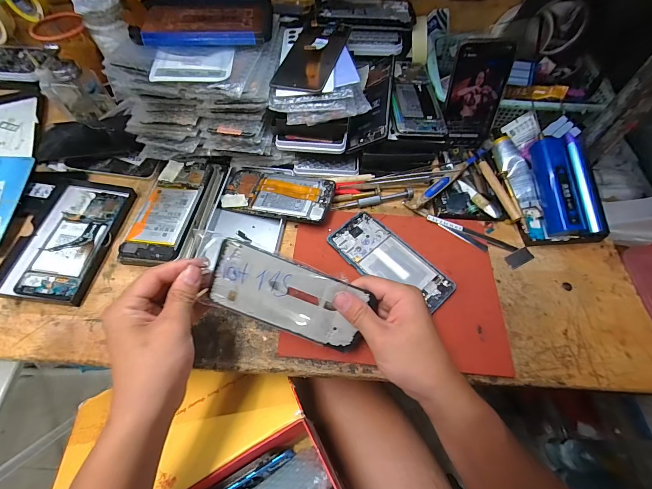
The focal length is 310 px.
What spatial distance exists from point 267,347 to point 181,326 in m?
0.115

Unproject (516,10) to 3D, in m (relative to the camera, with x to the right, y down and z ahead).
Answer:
(0.292, -0.359, 0.479)

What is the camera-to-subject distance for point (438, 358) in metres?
0.264

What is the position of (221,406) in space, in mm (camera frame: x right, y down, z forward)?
(-129, 199, 384)

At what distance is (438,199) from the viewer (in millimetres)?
441

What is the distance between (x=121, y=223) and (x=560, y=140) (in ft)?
1.996

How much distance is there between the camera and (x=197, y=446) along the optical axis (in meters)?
0.351

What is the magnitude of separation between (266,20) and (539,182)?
421 millimetres

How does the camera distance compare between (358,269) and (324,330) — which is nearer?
(324,330)

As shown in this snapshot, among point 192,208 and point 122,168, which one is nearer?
point 192,208

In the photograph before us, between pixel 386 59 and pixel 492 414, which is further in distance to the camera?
pixel 386 59

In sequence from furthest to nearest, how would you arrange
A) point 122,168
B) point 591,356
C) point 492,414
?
1. point 122,168
2. point 591,356
3. point 492,414

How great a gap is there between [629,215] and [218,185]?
68.3 cm

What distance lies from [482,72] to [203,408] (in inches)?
22.24

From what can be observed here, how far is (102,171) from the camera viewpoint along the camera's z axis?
47.7 centimetres

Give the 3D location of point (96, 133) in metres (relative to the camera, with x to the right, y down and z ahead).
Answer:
(-0.354, -0.171, 0.481)

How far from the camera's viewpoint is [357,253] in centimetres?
40.5

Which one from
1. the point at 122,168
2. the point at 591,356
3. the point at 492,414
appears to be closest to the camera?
the point at 492,414

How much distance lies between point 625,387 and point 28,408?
144.0 cm

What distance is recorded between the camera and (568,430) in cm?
75.0

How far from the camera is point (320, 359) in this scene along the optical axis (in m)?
0.344

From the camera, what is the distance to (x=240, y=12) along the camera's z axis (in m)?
0.407

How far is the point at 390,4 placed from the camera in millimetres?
490
